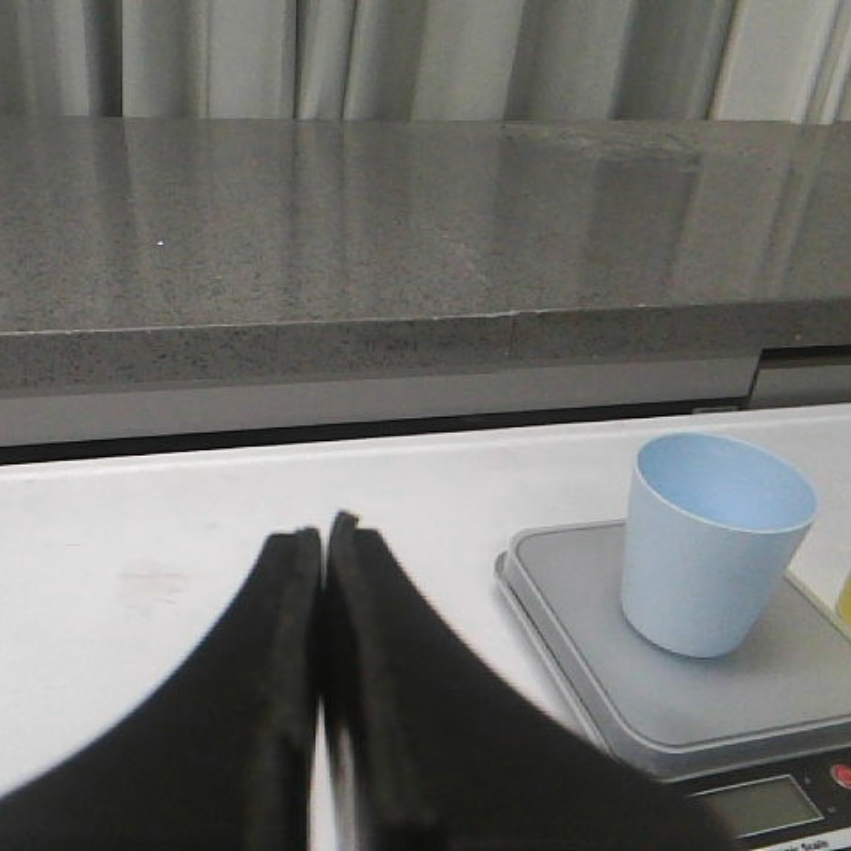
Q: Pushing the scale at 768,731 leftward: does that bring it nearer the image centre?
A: Yes.
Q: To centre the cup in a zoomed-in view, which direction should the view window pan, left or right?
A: Right.
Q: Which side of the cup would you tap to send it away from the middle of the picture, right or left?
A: Left.
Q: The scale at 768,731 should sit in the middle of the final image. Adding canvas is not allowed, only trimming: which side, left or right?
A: Left.
